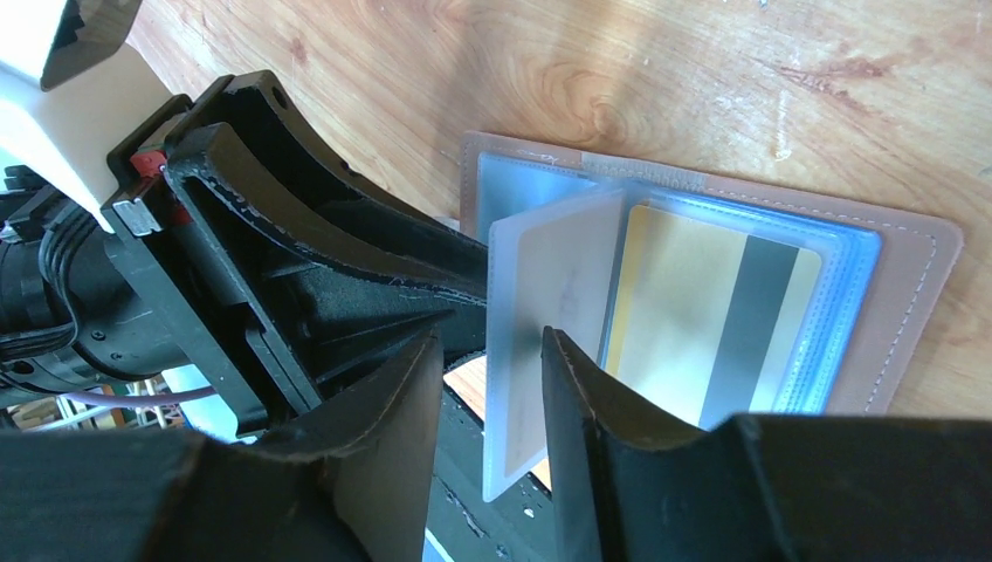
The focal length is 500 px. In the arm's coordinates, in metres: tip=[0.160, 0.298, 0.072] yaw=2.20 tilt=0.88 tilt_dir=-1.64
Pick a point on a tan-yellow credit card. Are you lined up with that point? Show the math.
Tan-yellow credit card: at (714, 287)
Where the gripper would land if lowered vertically: (585, 284)
Offset right in the picture: about 0.050 m
Offset up in the picture: about 0.014 m
Picture right, in the arm's axes = (cos(yaw), sin(yaw)) = (cos(2.20), sin(2.20)) = (-0.589, 0.808)
Picture up, in the arm's axes = (-sin(yaw), cos(yaw)) = (-0.808, -0.589)
Move = offset right * picture right + offset up * picture up = 0.050 * (-0.589, 0.808) + 0.014 * (-0.808, -0.589) = (-0.041, 0.032) m
New position = tip + move = (0.160, 0.298) + (-0.041, 0.032) = (0.119, 0.330) m
Distance to move = sqrt((-0.041)^2 + 0.032^2) = 0.052 m
Lined up (within 0.02 m)? 0.052 >= 0.02, so no
